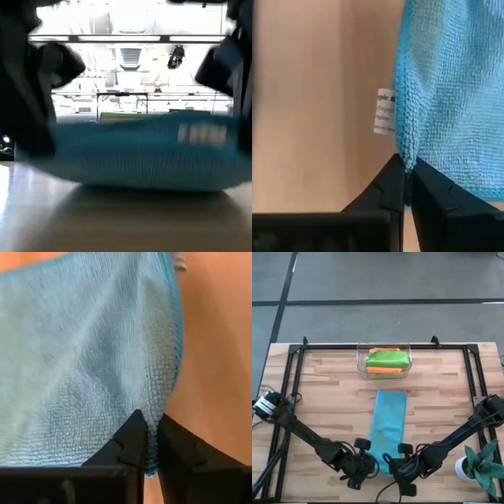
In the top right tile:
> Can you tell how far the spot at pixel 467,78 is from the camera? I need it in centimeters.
11.9 centimeters
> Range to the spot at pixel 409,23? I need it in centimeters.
11.1 centimeters
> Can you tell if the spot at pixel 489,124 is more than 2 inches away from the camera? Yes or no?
Yes
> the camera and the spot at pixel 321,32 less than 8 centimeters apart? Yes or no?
No
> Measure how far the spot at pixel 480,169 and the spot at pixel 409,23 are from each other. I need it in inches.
3.3 inches
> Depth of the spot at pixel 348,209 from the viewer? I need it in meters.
0.061 meters
